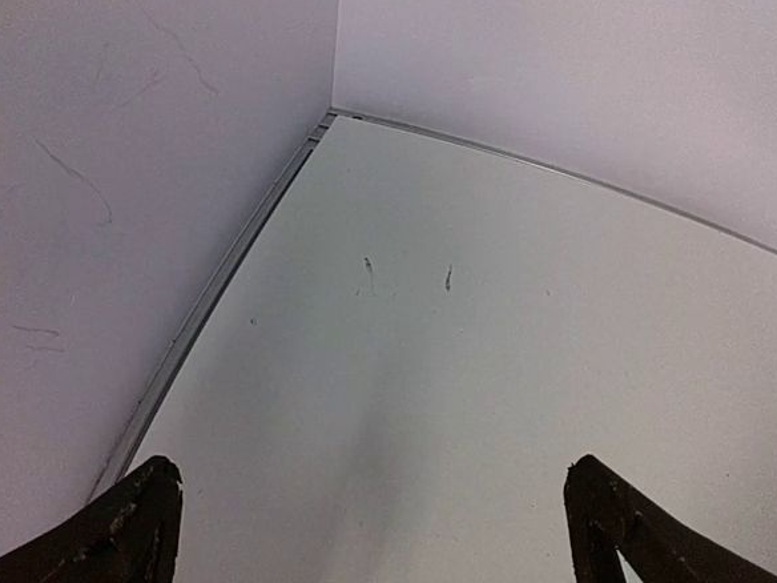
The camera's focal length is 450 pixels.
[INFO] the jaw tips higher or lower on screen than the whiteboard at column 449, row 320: Lower.
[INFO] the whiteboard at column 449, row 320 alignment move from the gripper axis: 5.1cm right, 9.4cm down.
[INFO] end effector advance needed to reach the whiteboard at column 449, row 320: 20.8cm.
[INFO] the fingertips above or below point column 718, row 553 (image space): Above.
